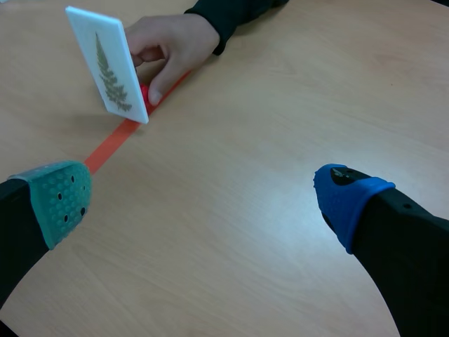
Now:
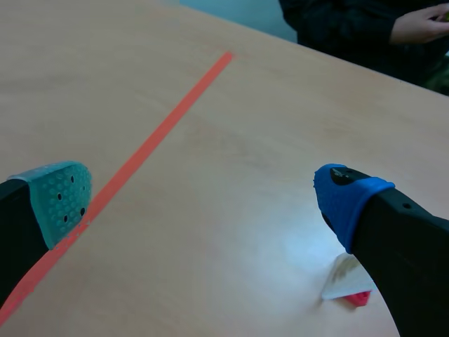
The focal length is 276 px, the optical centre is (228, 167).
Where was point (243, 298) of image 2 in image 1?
[292, 199]
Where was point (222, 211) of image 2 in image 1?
[270, 122]
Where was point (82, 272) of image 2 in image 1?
[136, 166]
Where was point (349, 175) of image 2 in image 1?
on the gripper
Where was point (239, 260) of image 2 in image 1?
[288, 166]
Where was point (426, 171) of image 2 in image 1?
out of view
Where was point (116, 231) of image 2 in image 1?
[167, 133]
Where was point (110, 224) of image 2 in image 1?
[160, 126]
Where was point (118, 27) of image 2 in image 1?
out of view
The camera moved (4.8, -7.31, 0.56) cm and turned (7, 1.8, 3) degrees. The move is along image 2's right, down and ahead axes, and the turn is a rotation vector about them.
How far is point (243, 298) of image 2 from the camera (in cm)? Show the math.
Match in image 1: (292, 199)
Lens distortion: small
Corrected for the turn = (292, 199) rotated by (-7, -1.8, -3) degrees = (287, 230)
Parallax in y = 230 - 298 = -68 px
Pixels from centre = 230 - 167 = 63 px
Depth = (focal length · move down - pixels from centre · move ahead) / parallax = (276 · (-7.31) - 63 · 0.56) / (-68) = (-2017.56 - 35.28) / (-68) = -2052.84 / (-68) = 30.2 cm
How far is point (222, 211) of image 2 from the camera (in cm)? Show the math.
Match in image 1: (270, 122)
Lens distortion: small
Corrected for the turn = (270, 122) rotated by (-7, -1.8, -3) degrees = (259, 154)
Parallax in y = 154 - 211 = -57 px
Pixels from centre = 154 - 167 = -13 px
Depth = (focal length · move down - pixels from centre · move ahead) / parallax = (276 · (-7.31) - (-13) · 0.56) / (-57) = (-2017.56 - (-7.28)) / (-57) = -2010.28 / (-57) = 35.3 cm
